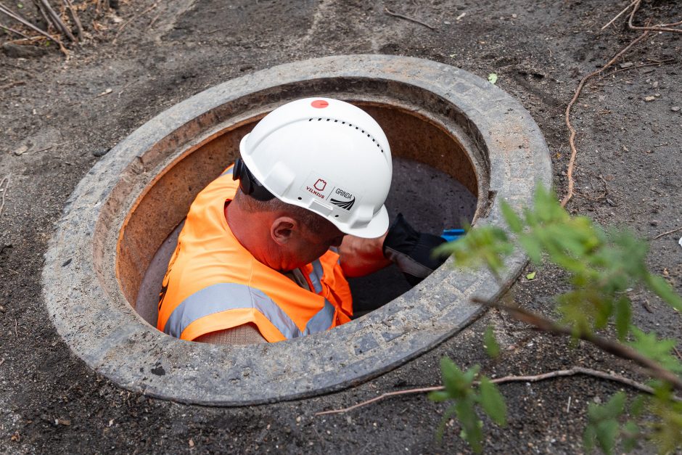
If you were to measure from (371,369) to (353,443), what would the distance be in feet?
0.85

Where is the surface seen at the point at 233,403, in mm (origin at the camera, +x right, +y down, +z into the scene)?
(-384, 630, 1992)

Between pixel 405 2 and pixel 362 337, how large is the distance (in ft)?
9.72

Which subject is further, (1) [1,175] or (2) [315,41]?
(2) [315,41]

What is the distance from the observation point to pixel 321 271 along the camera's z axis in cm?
304

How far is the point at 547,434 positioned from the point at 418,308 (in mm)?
626

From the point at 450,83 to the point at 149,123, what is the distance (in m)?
1.85

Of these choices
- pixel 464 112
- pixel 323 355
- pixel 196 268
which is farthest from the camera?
pixel 464 112

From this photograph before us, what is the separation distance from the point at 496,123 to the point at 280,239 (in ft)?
4.21

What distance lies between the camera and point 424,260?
9.57 feet

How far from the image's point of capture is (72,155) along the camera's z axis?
344 cm

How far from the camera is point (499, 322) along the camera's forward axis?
209cm

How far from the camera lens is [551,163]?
2621mm

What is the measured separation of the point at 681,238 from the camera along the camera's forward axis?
220cm

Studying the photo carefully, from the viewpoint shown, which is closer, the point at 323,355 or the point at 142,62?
the point at 323,355

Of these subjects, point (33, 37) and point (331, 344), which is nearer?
point (331, 344)

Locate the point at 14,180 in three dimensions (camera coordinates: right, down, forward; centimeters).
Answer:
(-196, -28, 333)

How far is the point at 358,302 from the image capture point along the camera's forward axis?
4141mm

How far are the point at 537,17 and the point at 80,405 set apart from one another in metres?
3.41

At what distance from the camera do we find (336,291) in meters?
3.09

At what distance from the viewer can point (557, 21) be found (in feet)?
11.6

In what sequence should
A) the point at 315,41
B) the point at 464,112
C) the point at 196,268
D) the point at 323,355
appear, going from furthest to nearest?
the point at 315,41 → the point at 464,112 → the point at 196,268 → the point at 323,355

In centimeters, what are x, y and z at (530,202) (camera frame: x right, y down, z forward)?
(81, -11, 239)
